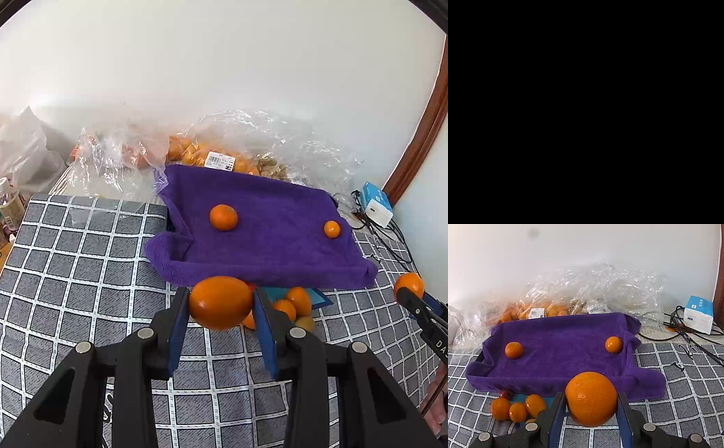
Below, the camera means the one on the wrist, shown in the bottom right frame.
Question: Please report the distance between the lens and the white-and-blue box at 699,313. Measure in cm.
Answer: The white-and-blue box at 699,313 sits 35cm from the camera.

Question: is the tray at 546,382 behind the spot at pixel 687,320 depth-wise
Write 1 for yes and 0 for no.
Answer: 0

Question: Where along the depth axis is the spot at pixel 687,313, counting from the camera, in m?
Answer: From the lens, the spot at pixel 687,313 is about 0.37m away.

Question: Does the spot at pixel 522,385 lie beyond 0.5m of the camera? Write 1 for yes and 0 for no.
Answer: 0

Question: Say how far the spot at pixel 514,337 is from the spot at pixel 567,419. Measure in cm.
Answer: Taking depth into account, the spot at pixel 514,337 and the spot at pixel 567,419 are 27cm apart.

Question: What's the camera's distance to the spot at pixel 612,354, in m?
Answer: From where the picture was taken, the spot at pixel 612,354 is about 0.31m away.

